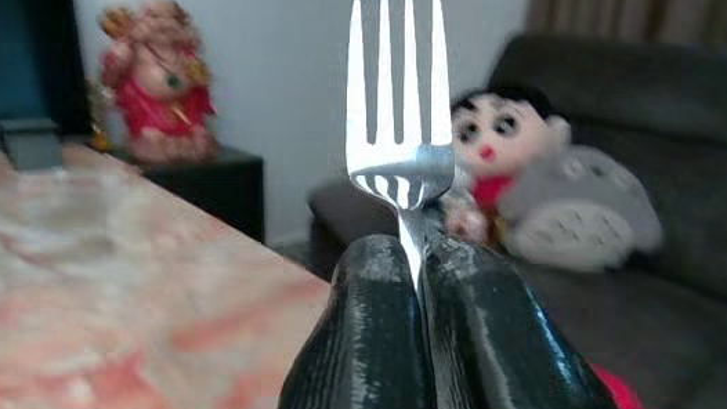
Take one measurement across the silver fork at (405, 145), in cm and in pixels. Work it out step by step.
Actual size ~ 2.1 cm
Endpoints: (346, 145), (449, 145)
Size in pixels = 449 - 346 = 103 px
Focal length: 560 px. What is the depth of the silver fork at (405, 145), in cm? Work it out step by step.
Depth = focal length * actual size / size in pixels = 560 * 2.1 / 103 = 11.4 cm
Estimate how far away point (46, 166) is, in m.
0.830
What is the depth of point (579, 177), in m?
1.256
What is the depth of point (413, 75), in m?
0.123
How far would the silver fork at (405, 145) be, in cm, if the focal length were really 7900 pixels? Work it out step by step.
Depth = focal length * actual size / size in pixels = 7900 * 2.1 / 103 = 161.1 cm
